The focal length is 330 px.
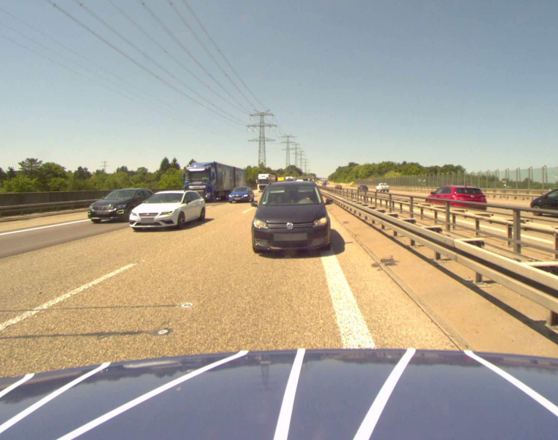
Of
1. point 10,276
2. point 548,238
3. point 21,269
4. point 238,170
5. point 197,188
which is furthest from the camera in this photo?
point 238,170

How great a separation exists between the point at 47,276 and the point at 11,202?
17008 millimetres

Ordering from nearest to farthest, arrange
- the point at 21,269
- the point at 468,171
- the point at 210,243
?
the point at 21,269 → the point at 210,243 → the point at 468,171

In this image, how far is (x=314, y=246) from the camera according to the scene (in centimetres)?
674

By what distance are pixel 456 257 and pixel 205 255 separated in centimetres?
577

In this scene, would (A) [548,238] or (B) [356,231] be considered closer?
(A) [548,238]

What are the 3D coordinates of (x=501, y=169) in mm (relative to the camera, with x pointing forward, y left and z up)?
(37852, -27546, 6254)

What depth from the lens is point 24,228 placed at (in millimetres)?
15792

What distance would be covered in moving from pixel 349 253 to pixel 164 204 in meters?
8.91

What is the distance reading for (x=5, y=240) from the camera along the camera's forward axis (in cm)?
1201

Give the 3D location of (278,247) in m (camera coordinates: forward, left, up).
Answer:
(6.65, -0.02, -0.52)

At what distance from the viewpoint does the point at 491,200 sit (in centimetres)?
1211

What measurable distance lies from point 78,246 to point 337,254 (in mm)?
7670

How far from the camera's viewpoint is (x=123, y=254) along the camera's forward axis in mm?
8822

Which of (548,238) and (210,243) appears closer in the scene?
(548,238)

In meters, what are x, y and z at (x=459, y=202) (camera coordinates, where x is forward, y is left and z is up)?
(14.30, -8.33, 0.81)

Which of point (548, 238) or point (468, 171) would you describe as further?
point (468, 171)

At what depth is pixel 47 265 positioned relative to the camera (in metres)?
7.90

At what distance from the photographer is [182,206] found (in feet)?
41.7

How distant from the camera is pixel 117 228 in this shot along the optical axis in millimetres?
14269

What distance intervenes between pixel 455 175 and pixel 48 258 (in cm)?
5380

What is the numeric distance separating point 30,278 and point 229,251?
3937mm

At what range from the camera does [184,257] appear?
801 cm
